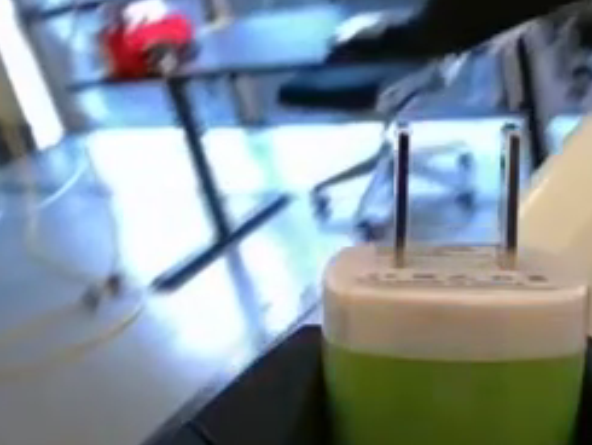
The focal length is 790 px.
I'm trying to figure out how much farther back the surface at [39, 71] is than the surface at [448, 366]. Any idea?
5.01 meters.
Could you check if the green charger plug at pixel [453, 417] is closer to the camera than 0.2 meters? Reply YES or NO.
YES.
Along the viewing direction, how far away is the surface at [131, 252]?
3.32 meters.
Of the surface at [30, 37] and the surface at [163, 298], is the latter farther from the camera? Reply YES or NO.
NO.
Distance, the surface at [39, 71] to the green charger plug at pixel [453, 417]?
5.35 meters.
what's the real distance the surface at [448, 366] to the surface at [30, 37]
5.33 meters.
What distance is the surface at [315, 90] from the camera at?
2.86 meters.
